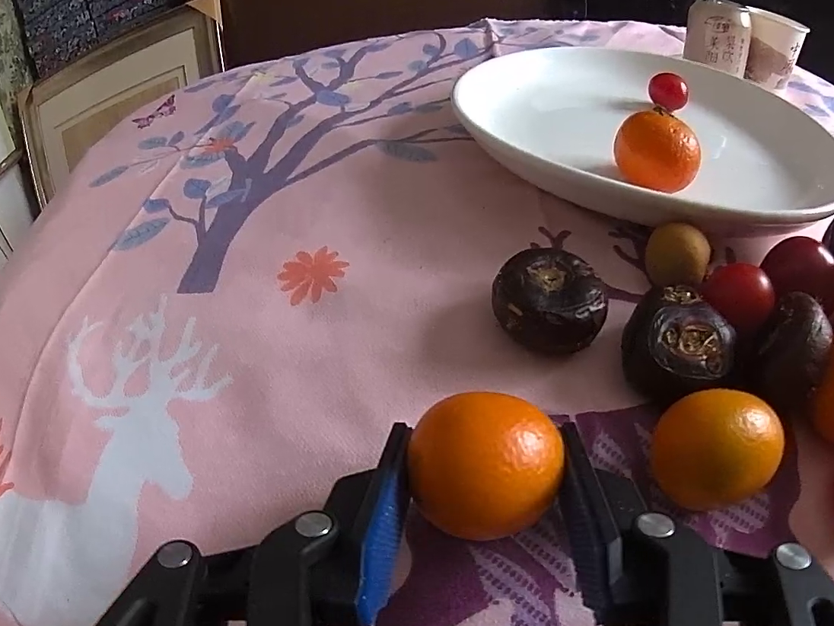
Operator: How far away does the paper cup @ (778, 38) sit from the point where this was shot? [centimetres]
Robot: Roughly 32.1 centimetres.
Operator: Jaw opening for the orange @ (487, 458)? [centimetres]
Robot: roughly 3.5 centimetres
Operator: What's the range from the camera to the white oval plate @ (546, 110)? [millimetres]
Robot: Estimated at 295 millimetres.
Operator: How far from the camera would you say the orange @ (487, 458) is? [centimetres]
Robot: Approximately 9.5 centimetres.
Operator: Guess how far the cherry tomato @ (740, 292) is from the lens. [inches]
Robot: It's 6.0 inches away.
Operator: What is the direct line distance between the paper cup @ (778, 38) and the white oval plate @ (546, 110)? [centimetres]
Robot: I get 27.3 centimetres.
